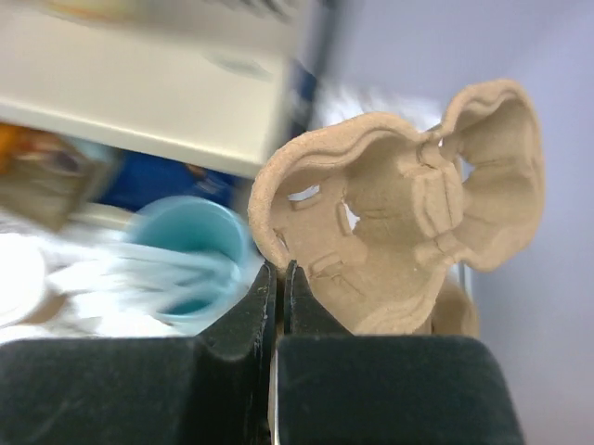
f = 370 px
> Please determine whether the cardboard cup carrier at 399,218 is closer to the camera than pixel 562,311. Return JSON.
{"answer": true}
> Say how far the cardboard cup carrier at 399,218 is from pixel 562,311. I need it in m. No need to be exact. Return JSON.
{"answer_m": 0.33}
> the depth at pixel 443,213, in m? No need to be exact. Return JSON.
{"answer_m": 0.17}
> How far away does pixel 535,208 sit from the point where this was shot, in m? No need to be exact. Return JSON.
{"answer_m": 0.18}
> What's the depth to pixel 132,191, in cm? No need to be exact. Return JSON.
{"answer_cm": 43}
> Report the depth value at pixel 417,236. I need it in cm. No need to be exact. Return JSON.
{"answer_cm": 18}
